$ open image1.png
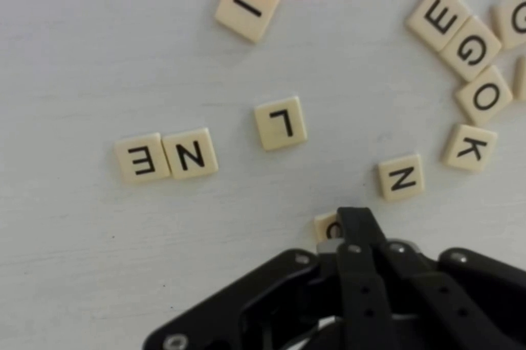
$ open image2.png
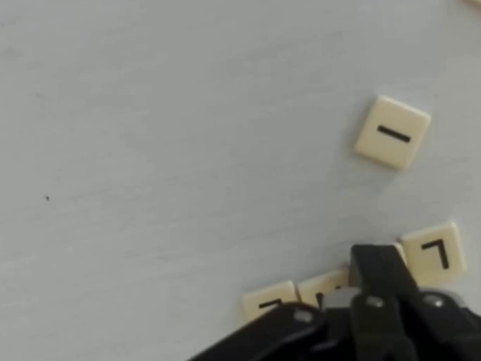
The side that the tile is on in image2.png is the right.
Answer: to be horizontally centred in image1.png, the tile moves right.
